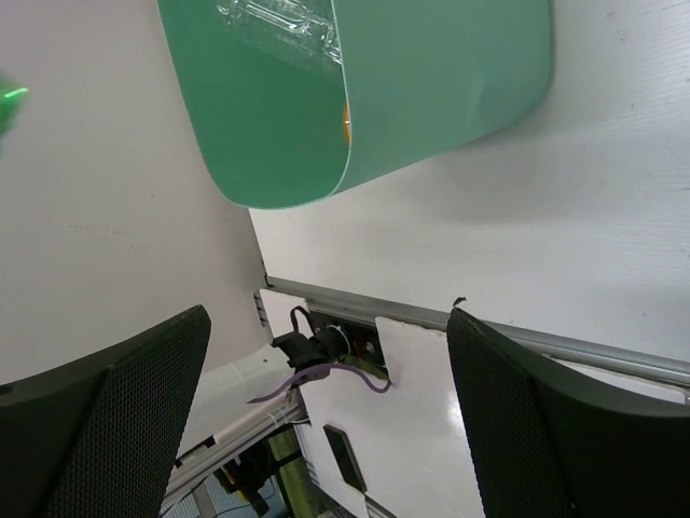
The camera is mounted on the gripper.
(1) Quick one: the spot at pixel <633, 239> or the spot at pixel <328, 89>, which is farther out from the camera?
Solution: spot at pixel <328, 89>
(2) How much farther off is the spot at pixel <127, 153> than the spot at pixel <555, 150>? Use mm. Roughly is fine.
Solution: 427
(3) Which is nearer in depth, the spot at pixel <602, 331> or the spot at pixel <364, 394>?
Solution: spot at pixel <602, 331>
